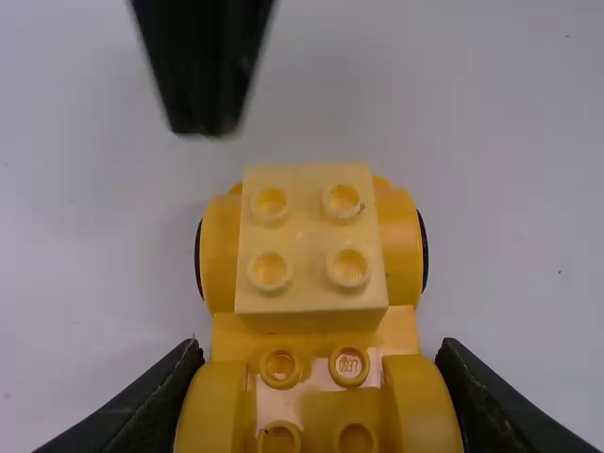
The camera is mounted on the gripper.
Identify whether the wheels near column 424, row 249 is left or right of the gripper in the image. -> Right, that's it.
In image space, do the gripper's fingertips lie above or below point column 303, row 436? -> The gripper's fingertips appear above point column 303, row 436 in the image.
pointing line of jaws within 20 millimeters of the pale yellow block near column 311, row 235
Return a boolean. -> false
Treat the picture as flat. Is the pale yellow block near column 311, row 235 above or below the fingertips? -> In the picture, the pale yellow block near column 311, row 235 is above the fingertips.
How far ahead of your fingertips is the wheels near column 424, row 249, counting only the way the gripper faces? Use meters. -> 0.016 meters ahead.
